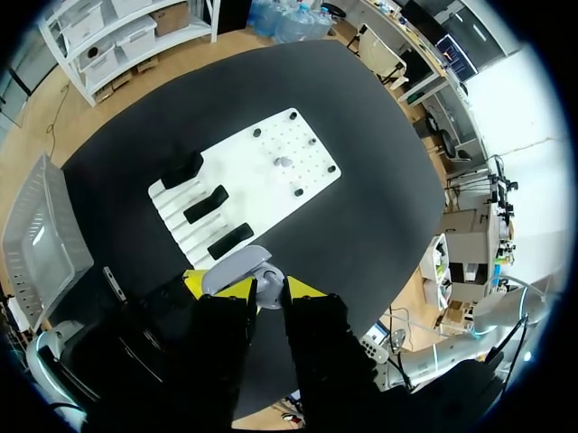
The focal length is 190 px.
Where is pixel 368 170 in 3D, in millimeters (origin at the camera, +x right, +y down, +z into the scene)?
(190, -83, 364)

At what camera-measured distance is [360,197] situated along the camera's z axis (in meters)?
0.351

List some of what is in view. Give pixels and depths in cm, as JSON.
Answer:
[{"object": "small pale earbud", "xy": [266, 284], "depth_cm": 10.7}]

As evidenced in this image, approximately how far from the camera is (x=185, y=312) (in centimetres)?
24.4

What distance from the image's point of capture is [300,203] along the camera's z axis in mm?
308

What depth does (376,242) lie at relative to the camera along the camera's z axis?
1.156 feet

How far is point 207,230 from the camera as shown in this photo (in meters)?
0.264

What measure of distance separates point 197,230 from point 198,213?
3.2 cm

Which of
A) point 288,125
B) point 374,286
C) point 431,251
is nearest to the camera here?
point 288,125

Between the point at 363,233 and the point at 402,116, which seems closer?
the point at 363,233

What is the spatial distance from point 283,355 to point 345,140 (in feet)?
1.441

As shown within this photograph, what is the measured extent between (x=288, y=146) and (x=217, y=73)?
0.720 feet

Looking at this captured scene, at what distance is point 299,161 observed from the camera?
12.44 inches

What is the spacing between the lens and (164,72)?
38.41 inches

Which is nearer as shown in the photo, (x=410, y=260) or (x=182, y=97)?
(x=182, y=97)

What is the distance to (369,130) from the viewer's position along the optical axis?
383 millimetres

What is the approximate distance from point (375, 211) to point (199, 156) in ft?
1.113

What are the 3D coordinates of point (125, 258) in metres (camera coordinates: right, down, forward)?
(-0.243, 0.077, 0.227)
